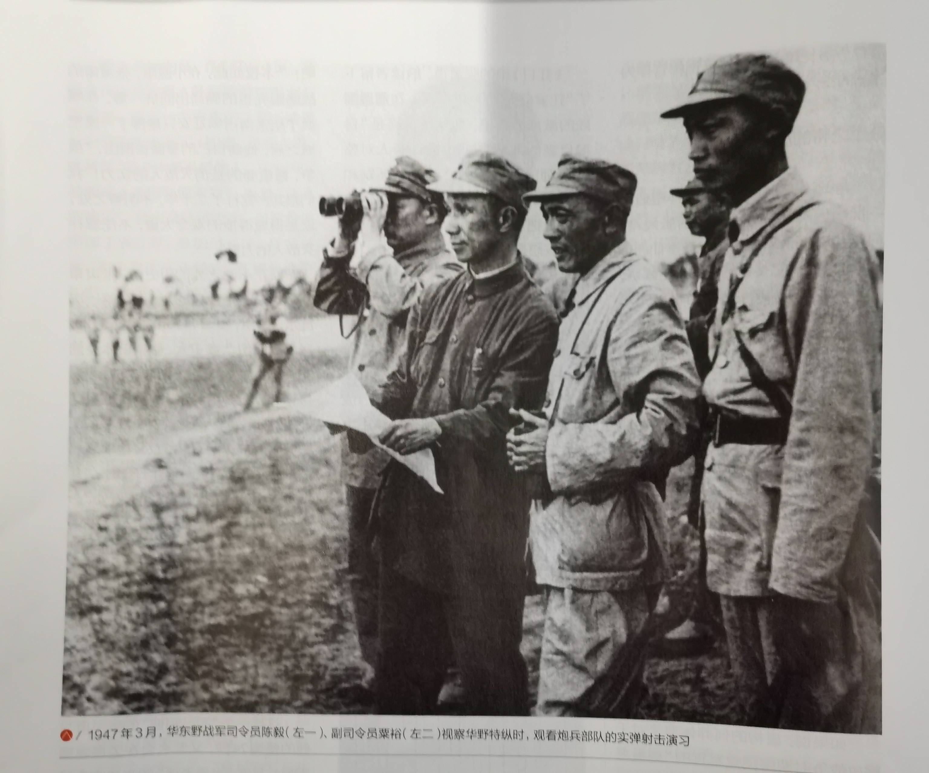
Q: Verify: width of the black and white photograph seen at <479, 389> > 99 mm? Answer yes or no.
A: yes
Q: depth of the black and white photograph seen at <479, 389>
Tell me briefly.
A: 253 mm.
